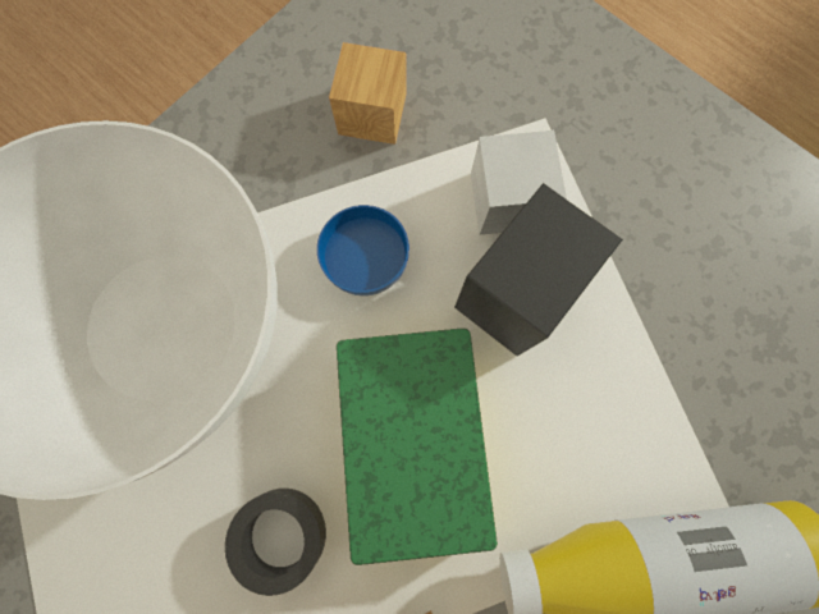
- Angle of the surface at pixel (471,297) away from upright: 0°
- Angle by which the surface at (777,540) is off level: 31°
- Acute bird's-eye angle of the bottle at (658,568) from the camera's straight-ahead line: 84°
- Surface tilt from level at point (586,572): 30°
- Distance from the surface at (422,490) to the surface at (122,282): 21.5cm
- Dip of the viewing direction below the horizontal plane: 77°
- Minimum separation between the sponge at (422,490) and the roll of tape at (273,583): 1.6cm
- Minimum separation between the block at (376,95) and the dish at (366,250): 5.2cm
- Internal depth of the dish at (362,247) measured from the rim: 1.4cm
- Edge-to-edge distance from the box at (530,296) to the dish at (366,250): 3.6cm
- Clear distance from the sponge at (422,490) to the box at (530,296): 1.2cm
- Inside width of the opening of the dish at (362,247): 5.1cm
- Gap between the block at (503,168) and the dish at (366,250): 4.5cm
